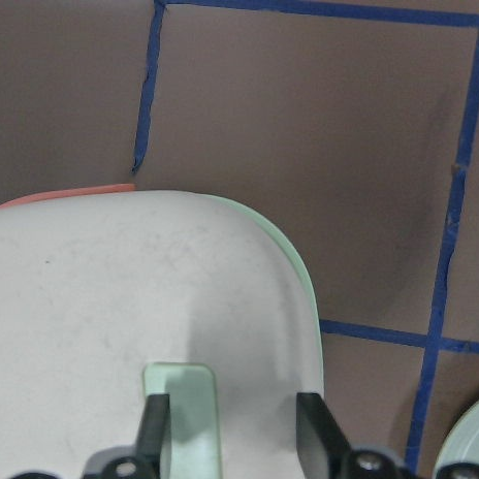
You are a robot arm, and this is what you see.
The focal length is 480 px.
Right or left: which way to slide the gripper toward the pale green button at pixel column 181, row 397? left
